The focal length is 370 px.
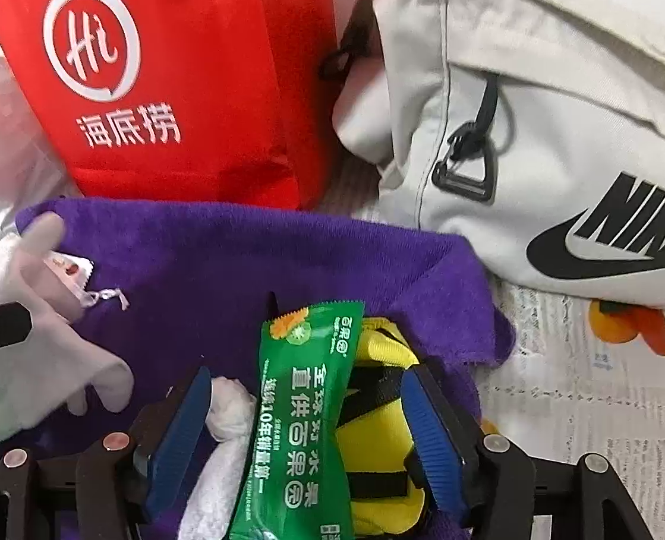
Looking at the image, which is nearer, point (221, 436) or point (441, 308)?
point (221, 436)

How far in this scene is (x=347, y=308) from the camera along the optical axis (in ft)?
0.526

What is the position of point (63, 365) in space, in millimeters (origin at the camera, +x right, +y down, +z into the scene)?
(-124, 45, 132)

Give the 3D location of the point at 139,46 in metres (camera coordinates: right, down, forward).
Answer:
(-0.101, -0.122, 0.150)

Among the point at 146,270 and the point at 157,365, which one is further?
the point at 146,270

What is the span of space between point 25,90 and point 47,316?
0.667 feet

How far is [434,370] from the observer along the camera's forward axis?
14.7cm

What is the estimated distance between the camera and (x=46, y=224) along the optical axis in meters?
0.154

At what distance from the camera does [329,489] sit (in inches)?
4.43

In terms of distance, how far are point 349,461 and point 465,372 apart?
0.062 meters

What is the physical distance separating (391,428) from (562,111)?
16.0 cm

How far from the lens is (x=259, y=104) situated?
17.5 cm

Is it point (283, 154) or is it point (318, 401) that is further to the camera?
point (283, 154)

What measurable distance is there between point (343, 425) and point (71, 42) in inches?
10.31

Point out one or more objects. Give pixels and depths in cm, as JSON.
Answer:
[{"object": "crumpled white tissue", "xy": [227, 417], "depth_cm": 15.4}, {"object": "black Nike logo", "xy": [569, 262], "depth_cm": 17.4}]

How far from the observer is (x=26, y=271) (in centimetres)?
13.9

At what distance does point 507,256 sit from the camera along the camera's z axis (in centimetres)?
19.0

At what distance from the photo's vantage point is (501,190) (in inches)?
6.51
